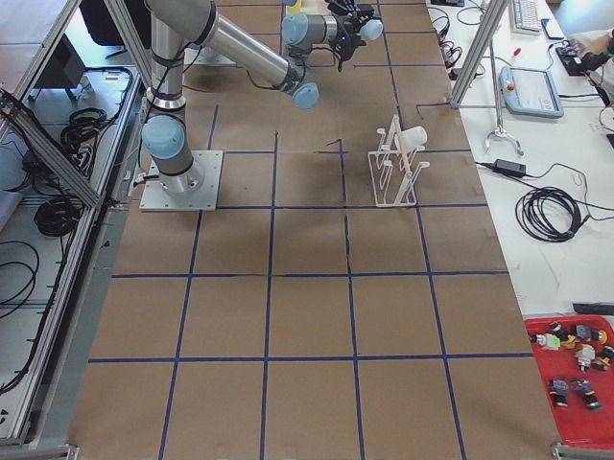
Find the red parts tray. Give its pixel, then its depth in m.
(575, 352), 1.000 m
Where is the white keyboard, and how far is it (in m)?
(524, 19), 1.762 m
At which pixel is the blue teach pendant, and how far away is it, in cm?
(525, 91), 152.1 cm
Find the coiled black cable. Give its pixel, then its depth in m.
(546, 214), 1.229 m
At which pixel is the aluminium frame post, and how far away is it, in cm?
(493, 19), 109.9 cm
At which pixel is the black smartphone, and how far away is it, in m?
(553, 32), 1.804 m
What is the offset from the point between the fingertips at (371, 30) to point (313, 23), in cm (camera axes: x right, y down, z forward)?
-19.2, 7.0, -16.2
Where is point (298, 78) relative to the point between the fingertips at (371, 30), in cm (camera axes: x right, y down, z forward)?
-23.1, 22.9, -18.0
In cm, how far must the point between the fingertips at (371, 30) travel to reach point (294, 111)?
40.8
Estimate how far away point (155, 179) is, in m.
1.207
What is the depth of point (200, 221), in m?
1.157
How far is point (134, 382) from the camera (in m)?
0.917
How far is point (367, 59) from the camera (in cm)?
155.7
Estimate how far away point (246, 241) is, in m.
1.117
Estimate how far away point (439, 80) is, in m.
1.487
